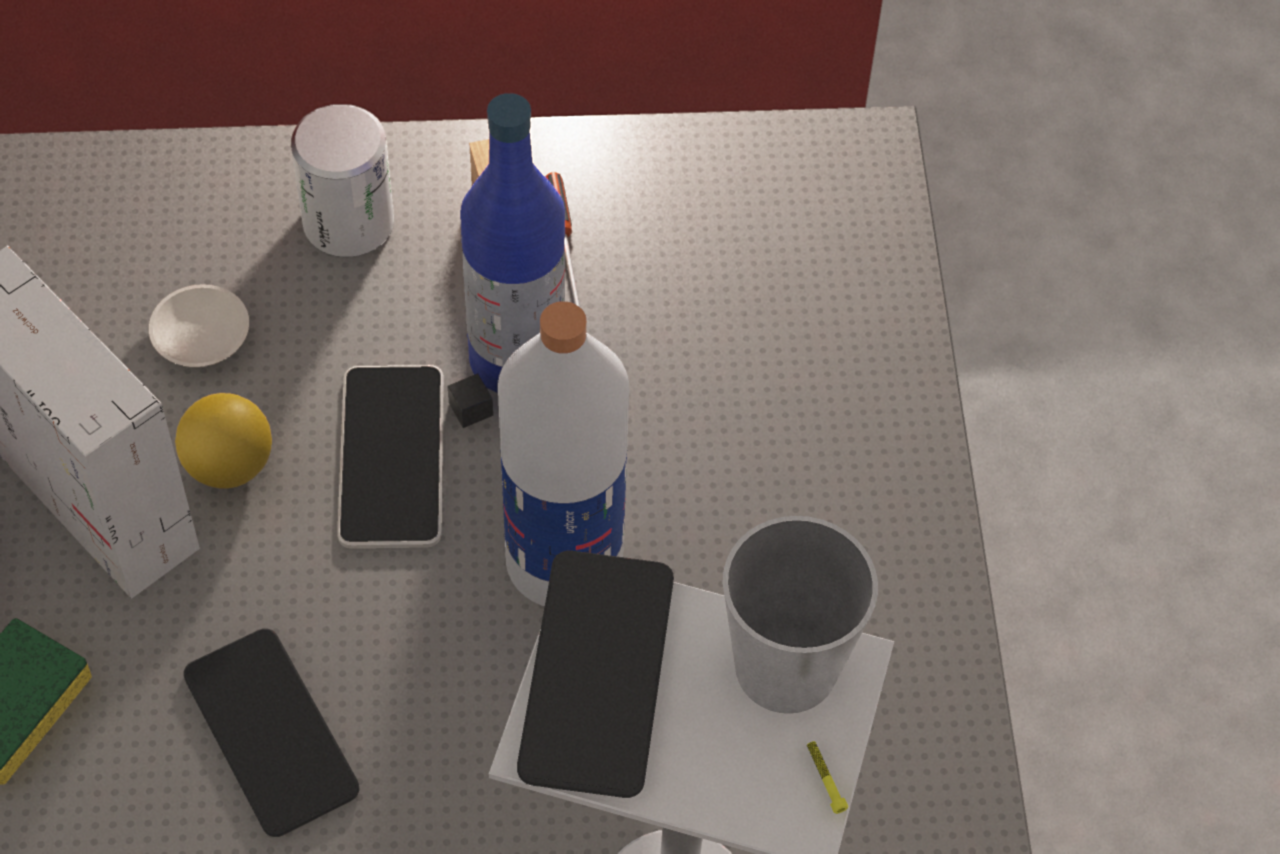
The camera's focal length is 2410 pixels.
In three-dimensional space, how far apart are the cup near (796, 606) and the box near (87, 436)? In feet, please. roughly 1.7 ft
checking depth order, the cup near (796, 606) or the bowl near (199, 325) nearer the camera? the cup
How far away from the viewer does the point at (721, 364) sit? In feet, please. roughly 6.3 ft
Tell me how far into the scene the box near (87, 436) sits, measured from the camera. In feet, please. roughly 5.3 ft
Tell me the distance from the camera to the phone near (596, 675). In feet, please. roughly 4.6 ft
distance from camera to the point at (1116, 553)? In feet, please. roughly 8.9 ft
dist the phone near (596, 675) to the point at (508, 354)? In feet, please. roughly 1.6 ft
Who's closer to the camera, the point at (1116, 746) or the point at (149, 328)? the point at (149, 328)
